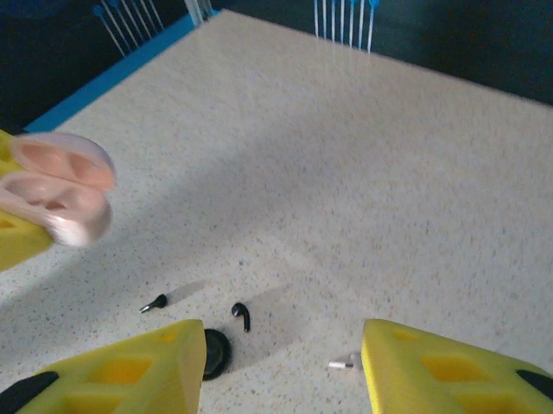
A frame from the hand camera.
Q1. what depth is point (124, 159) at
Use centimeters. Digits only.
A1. 52.8

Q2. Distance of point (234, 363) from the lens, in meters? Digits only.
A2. 0.337

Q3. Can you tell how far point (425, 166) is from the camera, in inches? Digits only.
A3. 17.0

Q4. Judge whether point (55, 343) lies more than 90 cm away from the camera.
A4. no

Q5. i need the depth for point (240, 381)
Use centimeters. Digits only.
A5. 32.7

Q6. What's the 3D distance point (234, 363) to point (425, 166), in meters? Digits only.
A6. 0.327

